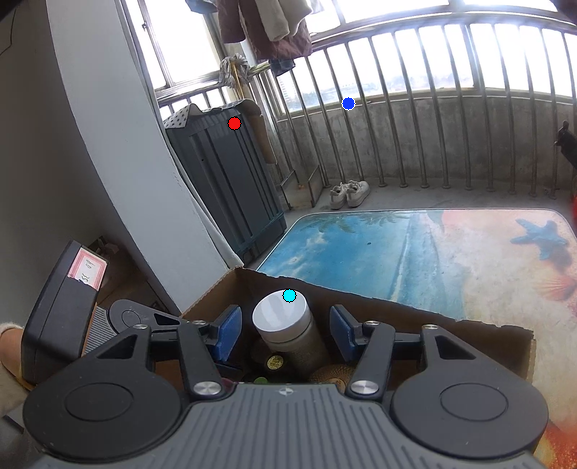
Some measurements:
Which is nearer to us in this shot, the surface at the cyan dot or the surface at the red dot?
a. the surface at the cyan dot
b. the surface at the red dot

a

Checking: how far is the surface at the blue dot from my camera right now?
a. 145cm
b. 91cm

a

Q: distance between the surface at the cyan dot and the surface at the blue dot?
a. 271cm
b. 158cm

b

